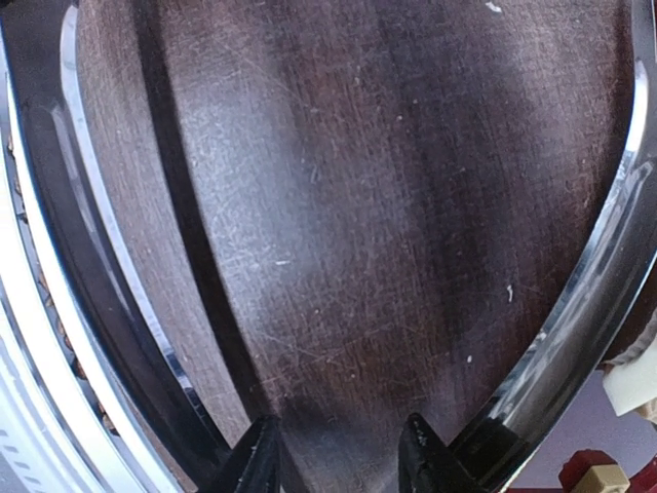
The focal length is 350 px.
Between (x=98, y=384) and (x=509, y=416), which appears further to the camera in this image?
(x=98, y=384)

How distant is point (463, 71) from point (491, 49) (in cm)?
1.2

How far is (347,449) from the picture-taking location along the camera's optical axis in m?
0.10

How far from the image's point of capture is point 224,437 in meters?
0.10

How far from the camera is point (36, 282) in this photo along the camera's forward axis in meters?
0.10

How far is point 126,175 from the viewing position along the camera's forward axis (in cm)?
8.9

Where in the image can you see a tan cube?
(601,478)

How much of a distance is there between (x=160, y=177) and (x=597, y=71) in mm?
140

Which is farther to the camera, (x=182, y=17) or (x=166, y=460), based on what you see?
(x=166, y=460)

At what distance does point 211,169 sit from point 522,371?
10.8cm

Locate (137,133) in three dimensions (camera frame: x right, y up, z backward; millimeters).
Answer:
(-57, 32, -87)

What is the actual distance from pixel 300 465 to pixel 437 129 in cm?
11.6

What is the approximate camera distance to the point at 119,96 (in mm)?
85

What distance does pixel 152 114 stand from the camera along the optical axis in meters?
0.09

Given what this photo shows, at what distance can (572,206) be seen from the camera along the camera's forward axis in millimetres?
88

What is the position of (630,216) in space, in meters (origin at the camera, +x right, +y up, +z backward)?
(0.087, 0.008, -0.076)

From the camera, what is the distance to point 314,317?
9.5 cm
